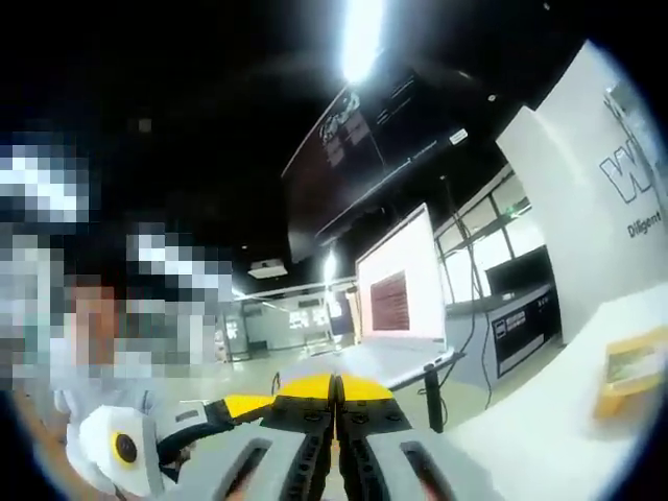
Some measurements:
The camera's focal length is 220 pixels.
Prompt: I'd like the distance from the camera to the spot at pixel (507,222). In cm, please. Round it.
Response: ~266 cm.

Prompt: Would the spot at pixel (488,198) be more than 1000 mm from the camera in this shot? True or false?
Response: True.

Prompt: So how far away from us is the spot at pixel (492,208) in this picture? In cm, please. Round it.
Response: ~294 cm.

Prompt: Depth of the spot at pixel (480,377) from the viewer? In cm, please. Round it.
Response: ~157 cm.

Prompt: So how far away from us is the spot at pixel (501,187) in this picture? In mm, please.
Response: ~2601 mm.

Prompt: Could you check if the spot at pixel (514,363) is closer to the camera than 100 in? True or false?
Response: True.

